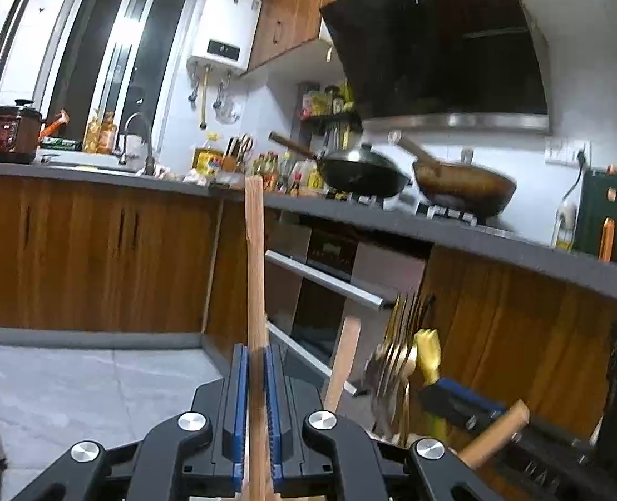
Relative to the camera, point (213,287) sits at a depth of 1.49 m.
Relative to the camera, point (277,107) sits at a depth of 1.88 m.
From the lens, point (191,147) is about 1.85 m away.
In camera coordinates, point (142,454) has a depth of 0.06 m.
